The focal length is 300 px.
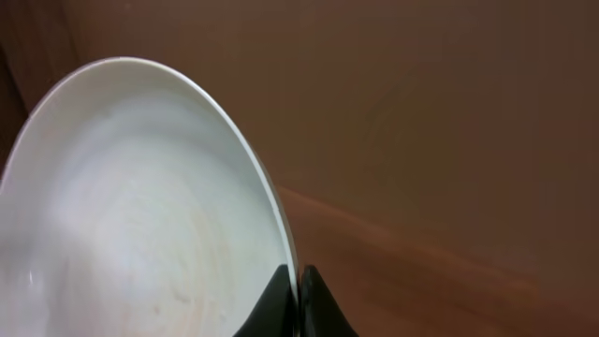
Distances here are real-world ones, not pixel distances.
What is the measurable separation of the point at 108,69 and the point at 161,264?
92mm

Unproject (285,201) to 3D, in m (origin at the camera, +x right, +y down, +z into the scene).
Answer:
(-0.017, 0.055, 0.486)

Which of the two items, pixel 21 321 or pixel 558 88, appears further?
pixel 558 88

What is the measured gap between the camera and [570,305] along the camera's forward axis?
1.246 ft

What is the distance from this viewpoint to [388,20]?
32.4 cm

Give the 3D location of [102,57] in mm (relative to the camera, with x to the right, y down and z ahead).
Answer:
(-355, -201, 550)

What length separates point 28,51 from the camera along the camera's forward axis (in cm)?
50.5

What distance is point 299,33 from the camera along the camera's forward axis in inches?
14.70

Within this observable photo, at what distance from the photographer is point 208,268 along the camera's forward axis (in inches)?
5.16

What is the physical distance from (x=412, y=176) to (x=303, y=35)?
229mm

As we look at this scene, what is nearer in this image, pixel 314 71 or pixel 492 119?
pixel 492 119

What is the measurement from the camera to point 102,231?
0.494ft

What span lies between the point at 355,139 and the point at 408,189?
0.10 m

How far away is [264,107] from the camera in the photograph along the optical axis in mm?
450

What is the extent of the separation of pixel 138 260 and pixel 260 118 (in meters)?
0.34

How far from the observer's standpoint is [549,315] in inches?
14.40

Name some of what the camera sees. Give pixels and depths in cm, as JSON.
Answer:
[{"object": "plate", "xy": [140, 215], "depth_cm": 14.4}]

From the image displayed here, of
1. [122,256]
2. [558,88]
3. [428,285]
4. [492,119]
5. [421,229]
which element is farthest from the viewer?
[421,229]
